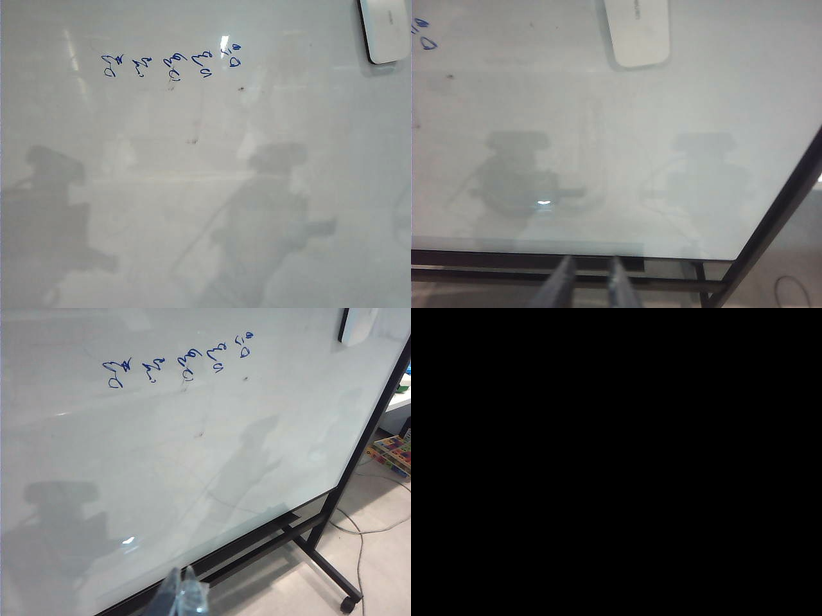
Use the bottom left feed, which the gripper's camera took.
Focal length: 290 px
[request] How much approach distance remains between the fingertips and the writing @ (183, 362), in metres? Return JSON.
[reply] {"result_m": 0.36}
